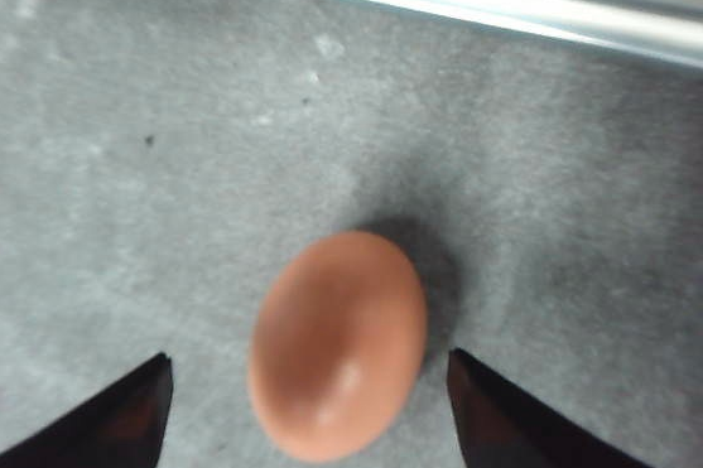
To fit around the egg near 337,348, the fingers should spread 4.3 cm.
The egg near 337,348 appears at a camera distance of 13.3 cm.
